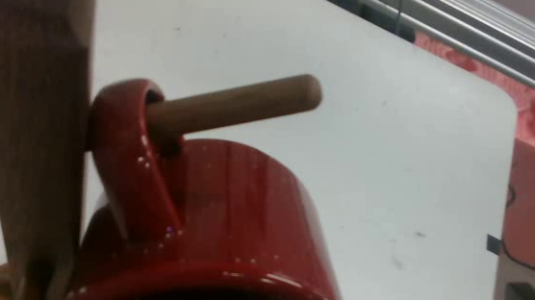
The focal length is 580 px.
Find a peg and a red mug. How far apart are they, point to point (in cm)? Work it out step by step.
Peg: pixel (240, 104), depth ≈ 13.7 cm
Red mug: pixel (224, 249), depth ≈ 14.1 cm
Difference across the image ≈ 3.5 cm
Depth difference = 14.1 − 13.7 = 0.4 cm
Straight-line distance = √(difference across the image² + depth difference²) = √(3.5² + 0.4²) = 3.5 cm
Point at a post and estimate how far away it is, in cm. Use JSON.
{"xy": [28, 106], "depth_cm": 12.6}
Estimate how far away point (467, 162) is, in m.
0.58
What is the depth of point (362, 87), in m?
0.59
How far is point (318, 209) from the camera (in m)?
0.50
